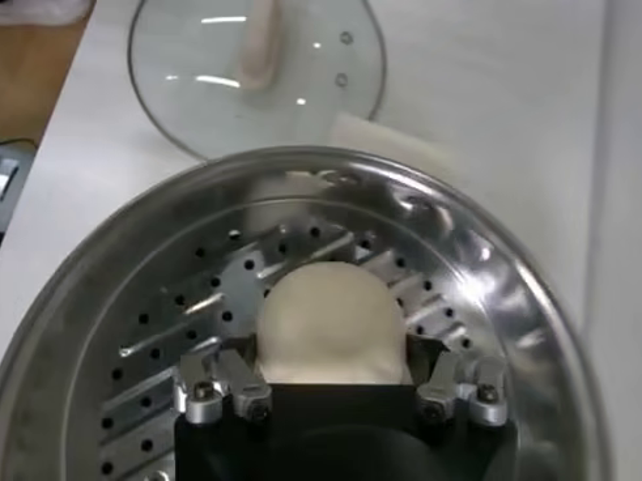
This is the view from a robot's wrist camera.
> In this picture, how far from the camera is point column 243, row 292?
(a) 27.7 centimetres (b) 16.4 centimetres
a
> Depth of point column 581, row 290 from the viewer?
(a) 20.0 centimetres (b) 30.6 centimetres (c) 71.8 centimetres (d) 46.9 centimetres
d
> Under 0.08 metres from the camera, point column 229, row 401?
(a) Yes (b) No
b
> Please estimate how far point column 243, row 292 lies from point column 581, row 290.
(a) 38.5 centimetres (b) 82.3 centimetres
a
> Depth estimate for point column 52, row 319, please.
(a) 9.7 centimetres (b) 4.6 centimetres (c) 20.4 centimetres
c
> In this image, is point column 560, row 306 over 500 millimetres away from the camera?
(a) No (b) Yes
a
